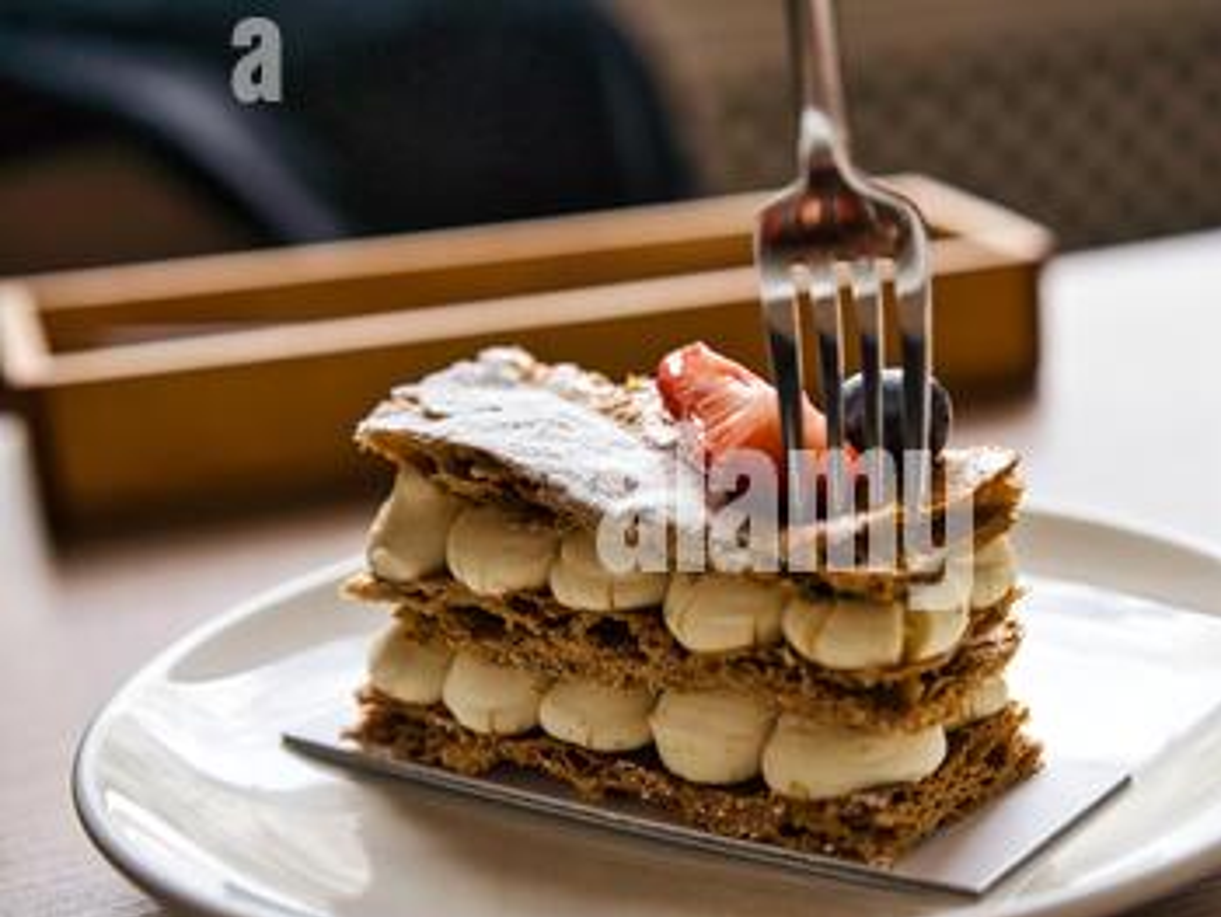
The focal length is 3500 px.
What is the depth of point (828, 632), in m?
0.555
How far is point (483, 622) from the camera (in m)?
0.612
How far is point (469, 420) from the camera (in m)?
0.608
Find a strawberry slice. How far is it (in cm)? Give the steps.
Location: (730, 406)
Edges: (661, 367), (825, 451)
Size in the image = sqrt((825 - 661)^2 + (451 - 367)^2) = 184 px
Actual size: about 3.1 cm
Distance from the camera = focal length * actual size / size in the image = 3500 * 3.1 / 184 = 59.0 cm
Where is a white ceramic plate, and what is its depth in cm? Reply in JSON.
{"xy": [685, 911], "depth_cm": 54.6}
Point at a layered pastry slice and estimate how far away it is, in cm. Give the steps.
Location: (678, 625)
Edges: (378, 514), (1034, 744)
Size in the image = sqrt((1034 - 378)^2 + (744 - 514)^2) = 695 px
Actual size: about 11.6 cm
Distance from the camera = focal length * actual size / size in the image = 3500 * 11.6 / 695 = 58.4 cm
